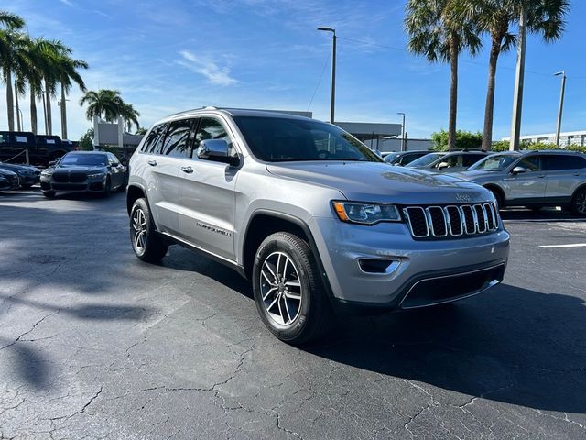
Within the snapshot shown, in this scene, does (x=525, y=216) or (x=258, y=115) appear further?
(x=525, y=216)

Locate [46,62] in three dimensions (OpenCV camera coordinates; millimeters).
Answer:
(-19764, -12577, 37500)

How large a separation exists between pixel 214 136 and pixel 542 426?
11.7ft

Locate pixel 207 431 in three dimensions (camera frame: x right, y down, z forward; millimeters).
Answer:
(-455, 1123, 2490)

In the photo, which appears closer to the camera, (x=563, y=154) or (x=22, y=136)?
(x=563, y=154)

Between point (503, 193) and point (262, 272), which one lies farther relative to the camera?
point (503, 193)

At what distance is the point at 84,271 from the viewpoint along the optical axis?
18.1 feet

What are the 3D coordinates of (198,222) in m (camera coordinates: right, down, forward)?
(-0.92, 0.02, 4.55)

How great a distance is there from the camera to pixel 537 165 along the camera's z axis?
11.5 meters

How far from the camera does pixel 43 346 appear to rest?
3.46 meters

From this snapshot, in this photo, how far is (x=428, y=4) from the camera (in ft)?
75.2

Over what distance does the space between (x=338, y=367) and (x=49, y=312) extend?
8.73ft

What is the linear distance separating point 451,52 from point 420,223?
72.1 ft

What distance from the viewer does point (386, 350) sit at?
351cm

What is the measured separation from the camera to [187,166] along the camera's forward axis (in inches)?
188

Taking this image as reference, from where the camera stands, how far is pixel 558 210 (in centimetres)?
1331

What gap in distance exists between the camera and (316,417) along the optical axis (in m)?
2.64

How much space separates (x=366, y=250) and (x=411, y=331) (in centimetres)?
127

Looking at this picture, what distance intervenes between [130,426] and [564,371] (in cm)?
284

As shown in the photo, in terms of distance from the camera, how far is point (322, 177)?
3453 mm

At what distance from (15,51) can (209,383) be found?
131 feet

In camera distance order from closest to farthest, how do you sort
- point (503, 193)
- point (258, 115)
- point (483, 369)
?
point (483, 369) < point (258, 115) < point (503, 193)

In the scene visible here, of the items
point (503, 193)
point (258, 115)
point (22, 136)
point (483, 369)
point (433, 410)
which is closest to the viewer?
point (433, 410)
